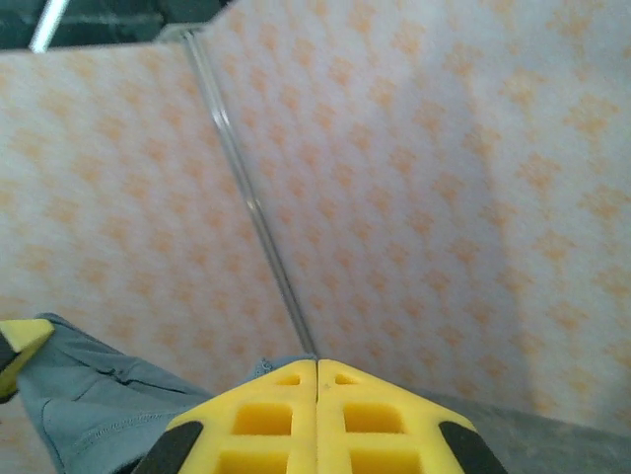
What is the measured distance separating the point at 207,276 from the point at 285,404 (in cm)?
86.4

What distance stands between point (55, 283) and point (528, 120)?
81.9 cm

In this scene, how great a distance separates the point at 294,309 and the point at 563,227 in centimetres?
68.0

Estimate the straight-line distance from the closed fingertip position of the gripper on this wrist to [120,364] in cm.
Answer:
31.3

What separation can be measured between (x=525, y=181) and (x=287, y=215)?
1.771 feet

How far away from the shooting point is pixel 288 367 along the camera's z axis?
84 millimetres

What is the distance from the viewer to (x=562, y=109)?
514 millimetres

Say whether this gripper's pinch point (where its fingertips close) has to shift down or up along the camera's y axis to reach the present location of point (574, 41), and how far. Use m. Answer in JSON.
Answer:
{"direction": "up", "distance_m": 0.276}

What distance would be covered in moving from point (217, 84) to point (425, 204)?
57.2 cm

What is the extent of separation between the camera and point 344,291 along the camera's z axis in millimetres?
933

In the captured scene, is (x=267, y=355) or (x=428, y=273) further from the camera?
(x=267, y=355)

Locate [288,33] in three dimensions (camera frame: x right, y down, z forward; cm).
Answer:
(-6.0, -38.5, 73.6)

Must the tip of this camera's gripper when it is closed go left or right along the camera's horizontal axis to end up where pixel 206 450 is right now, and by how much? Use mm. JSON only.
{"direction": "left", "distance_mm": 17}

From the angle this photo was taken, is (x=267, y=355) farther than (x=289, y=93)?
Yes

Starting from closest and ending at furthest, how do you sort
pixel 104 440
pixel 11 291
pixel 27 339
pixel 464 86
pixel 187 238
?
pixel 104 440
pixel 27 339
pixel 464 86
pixel 11 291
pixel 187 238

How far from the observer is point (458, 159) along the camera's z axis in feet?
2.07

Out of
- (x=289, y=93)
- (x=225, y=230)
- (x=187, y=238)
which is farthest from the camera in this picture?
(x=225, y=230)

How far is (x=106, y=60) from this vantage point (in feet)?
2.51

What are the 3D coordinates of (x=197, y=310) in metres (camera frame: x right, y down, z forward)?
(-0.276, 0.173, 0.871)

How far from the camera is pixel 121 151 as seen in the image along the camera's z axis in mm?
774

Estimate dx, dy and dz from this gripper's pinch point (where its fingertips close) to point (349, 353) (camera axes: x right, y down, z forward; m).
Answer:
(0.078, 0.277, 0.916)

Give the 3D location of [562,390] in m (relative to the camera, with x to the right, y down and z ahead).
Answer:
(0.428, 0.276, 0.672)

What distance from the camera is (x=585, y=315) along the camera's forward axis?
23.61 inches

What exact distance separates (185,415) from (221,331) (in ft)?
2.93

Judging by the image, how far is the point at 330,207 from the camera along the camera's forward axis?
85.3 centimetres

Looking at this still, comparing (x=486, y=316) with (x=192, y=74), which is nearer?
(x=486, y=316)

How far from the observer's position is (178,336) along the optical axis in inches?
32.92
